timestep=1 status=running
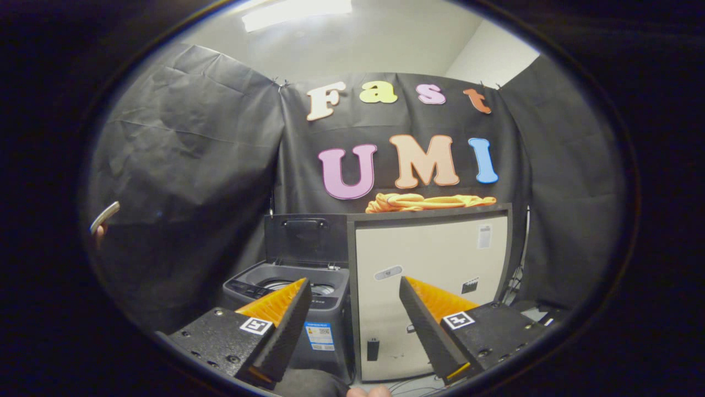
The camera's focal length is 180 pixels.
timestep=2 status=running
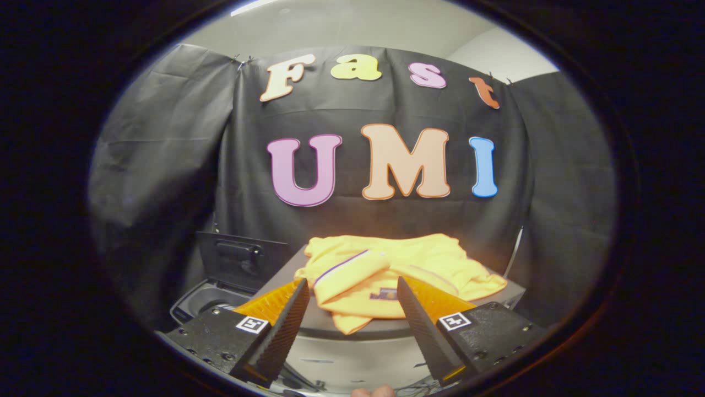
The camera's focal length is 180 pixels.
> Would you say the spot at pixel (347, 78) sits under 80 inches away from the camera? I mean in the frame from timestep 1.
Yes
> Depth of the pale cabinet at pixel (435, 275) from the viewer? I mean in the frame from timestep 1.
12 inches
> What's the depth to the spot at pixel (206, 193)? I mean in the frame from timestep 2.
21 inches
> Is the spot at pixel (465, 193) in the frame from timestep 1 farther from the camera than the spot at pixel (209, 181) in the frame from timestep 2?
Yes
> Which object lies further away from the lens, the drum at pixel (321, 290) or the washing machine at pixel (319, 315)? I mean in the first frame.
The drum
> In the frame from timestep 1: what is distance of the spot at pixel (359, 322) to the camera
13 inches
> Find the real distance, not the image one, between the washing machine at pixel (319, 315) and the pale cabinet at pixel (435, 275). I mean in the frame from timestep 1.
11 inches
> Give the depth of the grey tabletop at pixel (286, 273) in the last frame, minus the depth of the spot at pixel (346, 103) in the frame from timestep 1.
-23 inches
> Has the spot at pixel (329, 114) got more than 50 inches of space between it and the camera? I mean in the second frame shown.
No
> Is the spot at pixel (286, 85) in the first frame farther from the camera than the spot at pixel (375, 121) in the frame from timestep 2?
Yes
